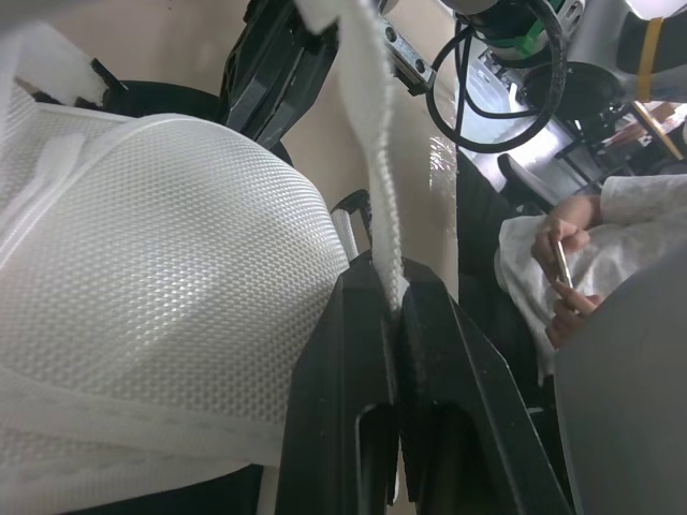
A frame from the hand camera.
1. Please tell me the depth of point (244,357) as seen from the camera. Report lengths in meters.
0.078
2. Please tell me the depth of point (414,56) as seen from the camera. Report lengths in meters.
0.187
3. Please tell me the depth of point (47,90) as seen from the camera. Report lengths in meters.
0.113
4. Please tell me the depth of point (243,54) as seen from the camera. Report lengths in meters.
0.149
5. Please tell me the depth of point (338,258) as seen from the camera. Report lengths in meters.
0.112
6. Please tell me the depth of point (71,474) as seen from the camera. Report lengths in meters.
0.068
